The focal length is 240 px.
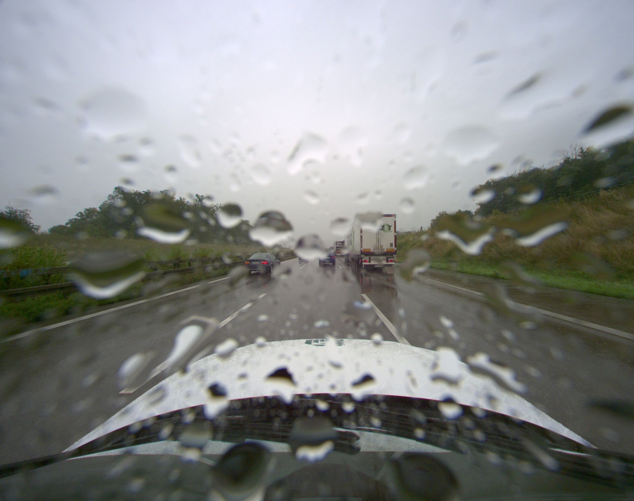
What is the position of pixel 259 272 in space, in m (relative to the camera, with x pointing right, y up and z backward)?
(-4.00, -1.52, -15.41)

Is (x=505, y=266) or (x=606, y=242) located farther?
(x=505, y=266)

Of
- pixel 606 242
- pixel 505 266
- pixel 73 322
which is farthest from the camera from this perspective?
pixel 505 266

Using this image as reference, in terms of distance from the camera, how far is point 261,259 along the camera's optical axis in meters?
15.4

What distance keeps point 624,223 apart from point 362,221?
42.7 ft

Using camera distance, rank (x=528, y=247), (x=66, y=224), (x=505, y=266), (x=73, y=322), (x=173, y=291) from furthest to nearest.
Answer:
(x=66, y=224)
(x=505, y=266)
(x=528, y=247)
(x=173, y=291)
(x=73, y=322)

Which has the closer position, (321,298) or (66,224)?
(321,298)

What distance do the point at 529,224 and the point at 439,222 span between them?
3106 centimetres

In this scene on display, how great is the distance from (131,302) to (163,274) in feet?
9.03

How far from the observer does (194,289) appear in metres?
9.75

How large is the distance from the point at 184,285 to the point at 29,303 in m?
5.88

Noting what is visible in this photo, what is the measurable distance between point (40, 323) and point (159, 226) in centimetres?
8542

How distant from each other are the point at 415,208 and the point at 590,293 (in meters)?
9.97

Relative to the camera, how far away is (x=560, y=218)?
1535cm

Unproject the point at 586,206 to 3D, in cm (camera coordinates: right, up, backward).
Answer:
(1639, 263, -1467)

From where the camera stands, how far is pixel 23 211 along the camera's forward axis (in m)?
52.5

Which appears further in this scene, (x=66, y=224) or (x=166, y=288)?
(x=66, y=224)

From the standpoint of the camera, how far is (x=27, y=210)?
173 feet

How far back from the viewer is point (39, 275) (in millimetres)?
6009

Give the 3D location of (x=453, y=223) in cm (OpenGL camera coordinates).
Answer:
(1734, 326, -3114)

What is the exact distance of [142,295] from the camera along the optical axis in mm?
8782

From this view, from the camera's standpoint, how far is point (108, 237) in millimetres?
43943

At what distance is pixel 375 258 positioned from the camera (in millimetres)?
17124
